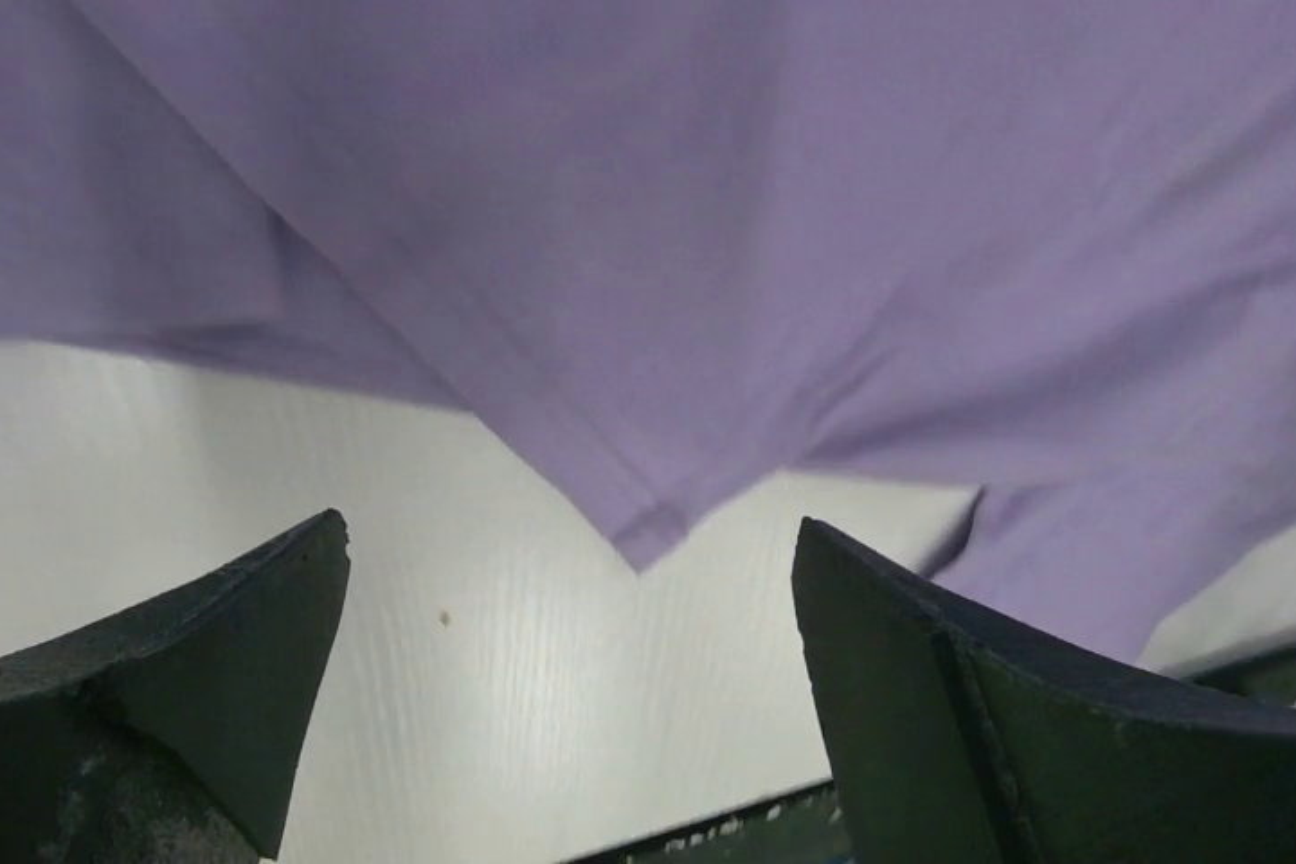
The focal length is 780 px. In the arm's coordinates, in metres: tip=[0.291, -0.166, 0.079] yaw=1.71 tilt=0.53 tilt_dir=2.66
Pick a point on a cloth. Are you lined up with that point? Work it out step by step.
Cloth: at (661, 234)
Where the gripper would land: (483, 393)
Error right in the image ~ 0.048 m
Error up in the image ~ 0.039 m
Image right, in the arm's axes = (cos(yaw), sin(yaw)) = (cos(1.71), sin(1.71)) = (-0.139, 0.990)
Image up, in the arm's axes = (-sin(yaw), cos(yaw)) = (-0.990, -0.139)
Move = error right * image right + error up * image up = 0.048 * (-0.139, 0.990) + 0.039 * (-0.990, -0.139) = (-0.045, 0.042) m
New position = tip + move = (0.291, -0.166) + (-0.045, 0.042) = (0.246, -0.124) m
Length of the move = sqrt((-0.045)**2 + 0.042**2) = 0.062 m
Lined up (within 0.02 m)? 0.062 >= 0.02, so no
